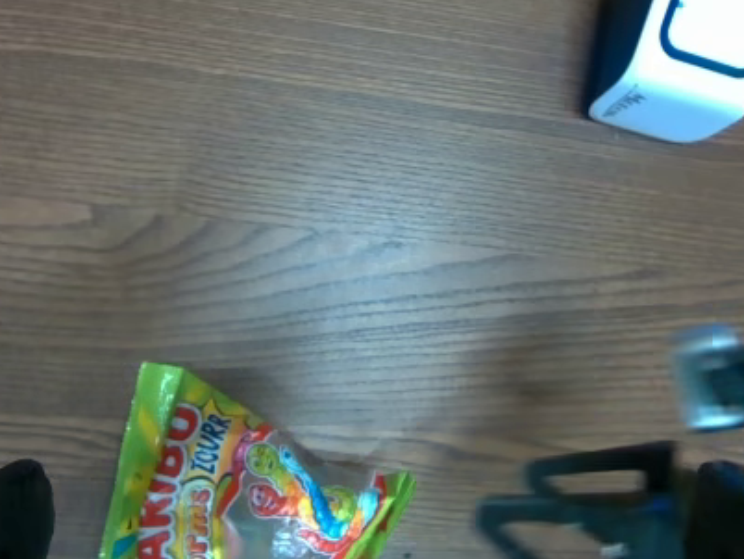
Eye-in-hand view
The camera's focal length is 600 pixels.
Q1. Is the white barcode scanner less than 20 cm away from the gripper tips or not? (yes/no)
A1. No

